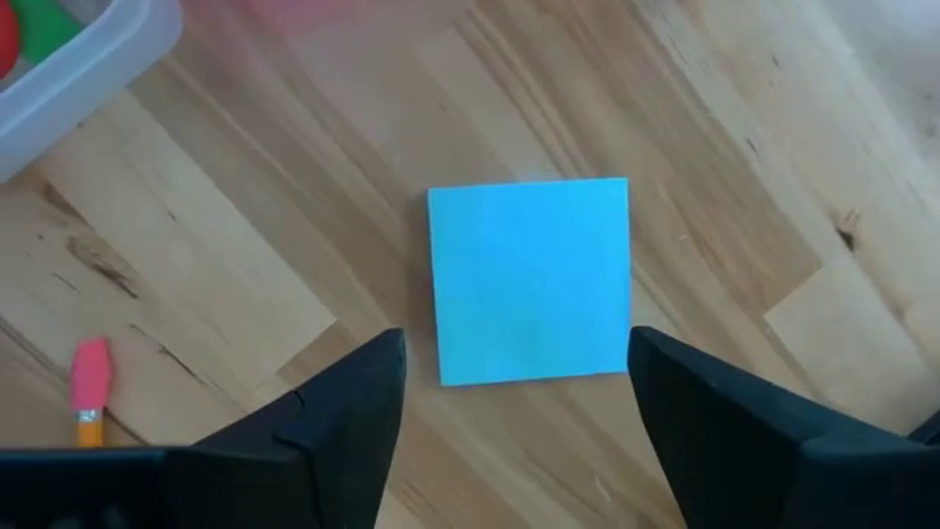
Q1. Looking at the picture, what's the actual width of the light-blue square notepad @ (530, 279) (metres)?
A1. 0.077 m or so.

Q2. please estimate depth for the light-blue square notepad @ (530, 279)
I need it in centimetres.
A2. I'd estimate 18.6 cm.

